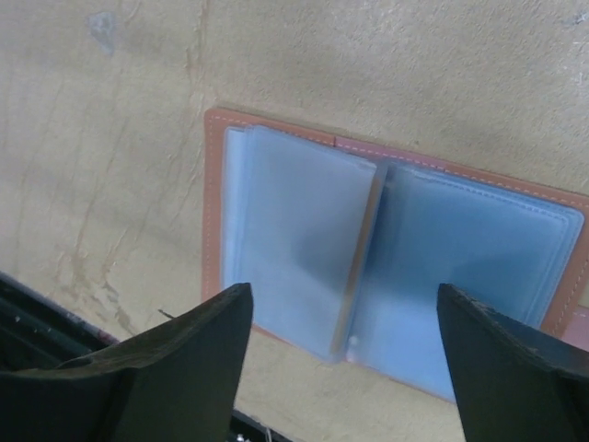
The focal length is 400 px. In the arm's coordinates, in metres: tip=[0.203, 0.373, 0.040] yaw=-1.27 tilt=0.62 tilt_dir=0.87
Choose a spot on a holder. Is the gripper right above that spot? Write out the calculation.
Holder: pixel (477, 239)
Spot straight below the gripper: (362, 276)
Offset right in the image: about 0.044 m
Offset up in the image: about 0.021 m
Image right, in the arm's axes = (cos(yaw), sin(yaw)) = (cos(-1.27), sin(-1.27)) = (0.296, -0.955)
Image up, in the arm's axes = (-sin(yaw), cos(yaw)) = (0.955, 0.296)
Move = offset right * image right + offset up * image up = 0.044 * (0.296, -0.955) + 0.021 * (0.955, 0.296) = (0.033, -0.036) m
New position = tip + move = (0.203, 0.373) + (0.033, -0.036) = (0.236, 0.337) m
Distance to move = sqrt(0.033^2 + (-0.036)^2) = 0.049 m
Lined up (within 0.02 m)? 0.049 >= 0.02, so no
